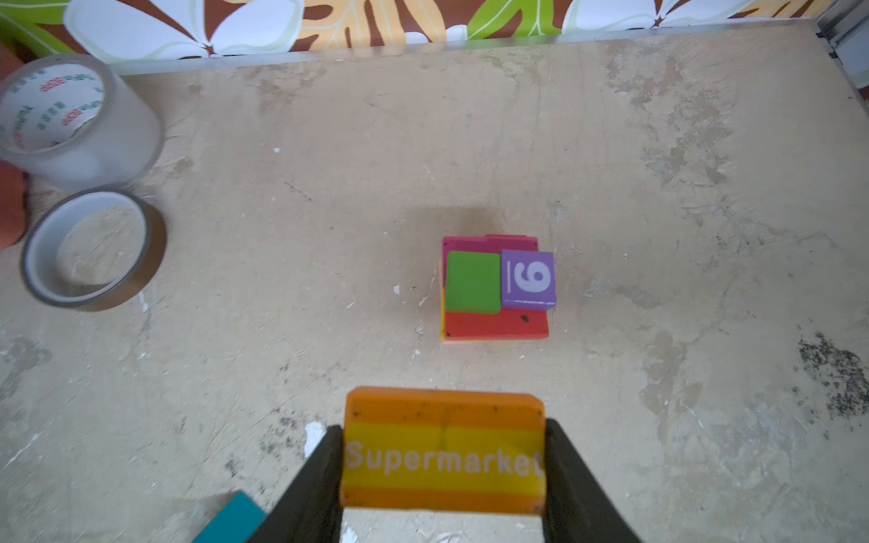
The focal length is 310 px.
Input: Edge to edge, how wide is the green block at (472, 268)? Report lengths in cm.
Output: 3.0 centimeters.
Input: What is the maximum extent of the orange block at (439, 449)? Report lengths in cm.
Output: 5.4 centimeters.
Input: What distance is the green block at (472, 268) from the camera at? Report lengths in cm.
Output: 17.1 centimeters.
